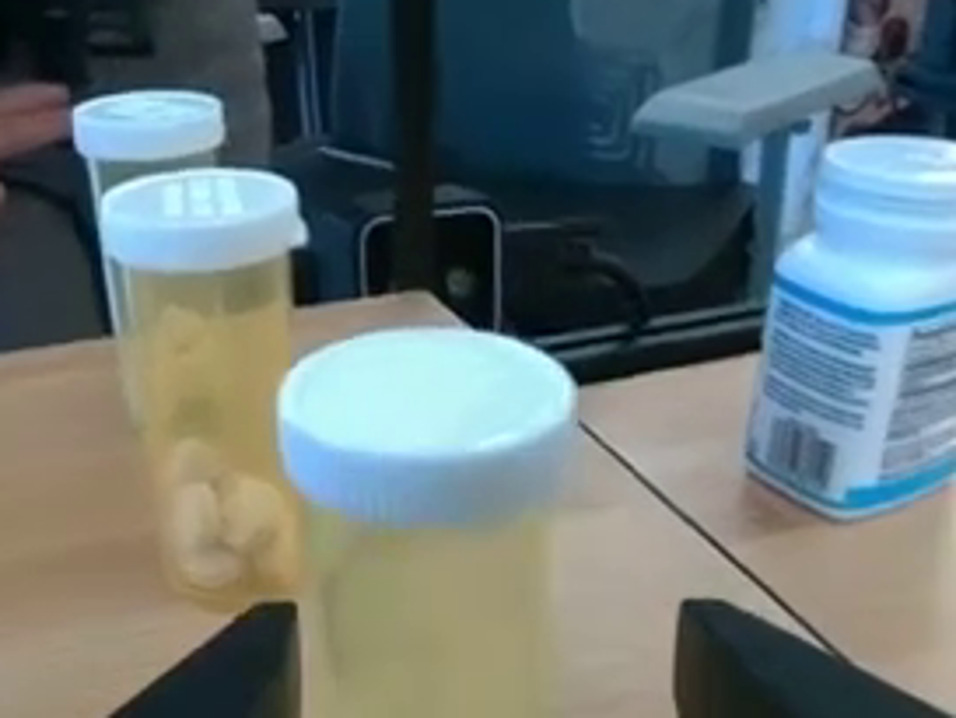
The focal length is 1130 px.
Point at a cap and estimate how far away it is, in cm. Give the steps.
Location: (141, 127)
Edges: (75, 126), (225, 126)
Size in pixels = 225 - 75 = 150 px
Real size: about 2.6 cm
Depth = focal length * real size / size in pixels = 1130 * 2.6 / 150 = 19.6 cm
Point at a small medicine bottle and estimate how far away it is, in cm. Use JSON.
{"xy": [428, 436], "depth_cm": 9.4}
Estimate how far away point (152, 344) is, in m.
0.160
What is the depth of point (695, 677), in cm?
10.6
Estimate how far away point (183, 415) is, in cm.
16.5
